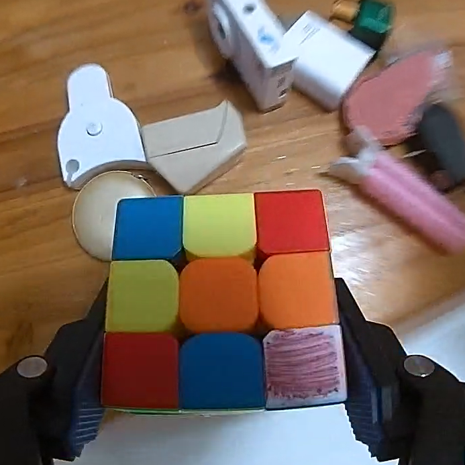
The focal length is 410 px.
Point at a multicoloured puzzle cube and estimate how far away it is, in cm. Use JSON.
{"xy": [219, 294], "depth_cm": 8.9}
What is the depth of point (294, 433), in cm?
21.1
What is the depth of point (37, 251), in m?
0.246
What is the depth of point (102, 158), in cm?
24.3
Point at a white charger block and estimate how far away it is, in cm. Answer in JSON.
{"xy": [331, 58], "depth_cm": 25.7}
